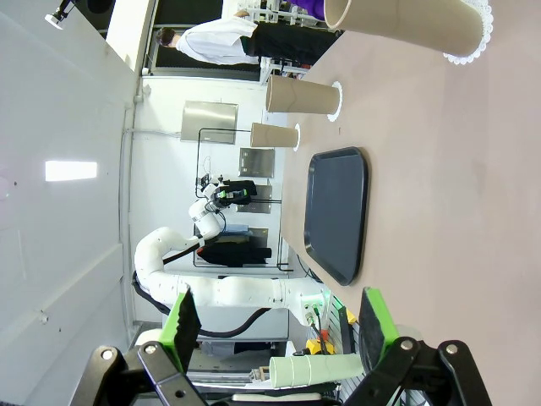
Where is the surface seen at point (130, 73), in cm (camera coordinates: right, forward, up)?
(-204.8, 372.4, 196.0)

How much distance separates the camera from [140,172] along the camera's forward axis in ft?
13.51

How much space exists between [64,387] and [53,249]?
1336 mm

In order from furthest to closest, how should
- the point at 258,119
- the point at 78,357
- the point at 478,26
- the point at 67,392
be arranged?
the point at 258,119 → the point at 78,357 → the point at 67,392 → the point at 478,26

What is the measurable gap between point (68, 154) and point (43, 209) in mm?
653

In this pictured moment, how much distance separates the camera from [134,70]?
374.6cm

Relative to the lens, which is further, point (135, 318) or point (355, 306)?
point (135, 318)

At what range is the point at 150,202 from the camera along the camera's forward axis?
4155 millimetres

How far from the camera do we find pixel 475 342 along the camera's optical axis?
0.24 m

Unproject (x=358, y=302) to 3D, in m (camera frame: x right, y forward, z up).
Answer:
(0.150, 0.519, -0.163)

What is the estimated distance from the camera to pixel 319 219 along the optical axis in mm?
754

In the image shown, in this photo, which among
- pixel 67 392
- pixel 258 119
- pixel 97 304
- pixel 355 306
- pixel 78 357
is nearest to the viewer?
pixel 355 306

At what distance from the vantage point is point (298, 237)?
0.96m

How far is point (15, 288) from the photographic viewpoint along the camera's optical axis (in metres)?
1.62

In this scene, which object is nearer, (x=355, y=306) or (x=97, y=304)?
(x=355, y=306)

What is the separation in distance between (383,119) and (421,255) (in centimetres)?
23.0

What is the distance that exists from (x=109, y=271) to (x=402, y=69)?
12.988ft

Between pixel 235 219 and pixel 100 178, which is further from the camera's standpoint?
pixel 235 219

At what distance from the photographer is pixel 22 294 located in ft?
5.56

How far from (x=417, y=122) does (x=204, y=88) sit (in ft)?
14.46

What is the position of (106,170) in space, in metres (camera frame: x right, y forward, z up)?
(-2.064, 3.346, 0.499)

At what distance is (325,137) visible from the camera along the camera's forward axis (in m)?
0.74

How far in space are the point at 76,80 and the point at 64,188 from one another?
3.472 ft
